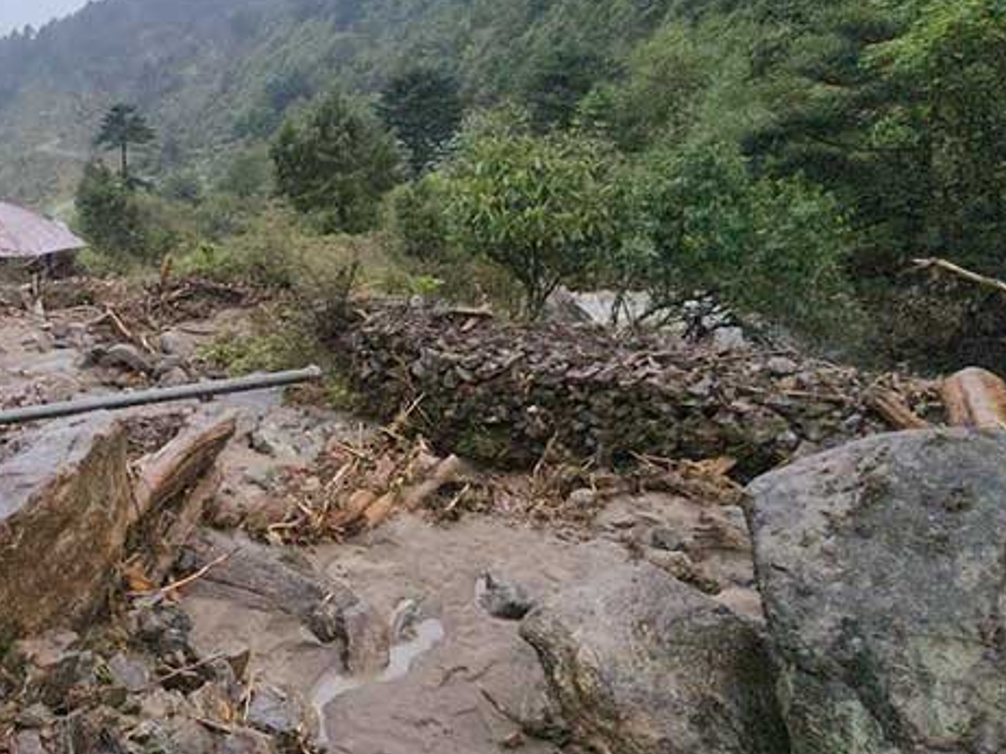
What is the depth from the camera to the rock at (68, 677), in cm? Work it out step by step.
Opposite edges: (89, 651), (47, 707)
Real span parallel to the image plane: about 29.9 cm
Span in the image = sqrt((89 - 47)^2 + (707 - 651)^2) = 70 px
Focal length: about 880 px
Depth = focal length * real span / span in the image = 880 * 29.9 / 70 = 375.9 cm
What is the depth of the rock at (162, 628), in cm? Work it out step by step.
Opposite edges: (130, 628), (191, 628)
Real span parallel to the image plane: about 32.1 cm
Span in the image = 191 - 130 = 61 px
Depth = focal length * real span / span in the image = 880 * 32.1 / 61 = 463.1 cm
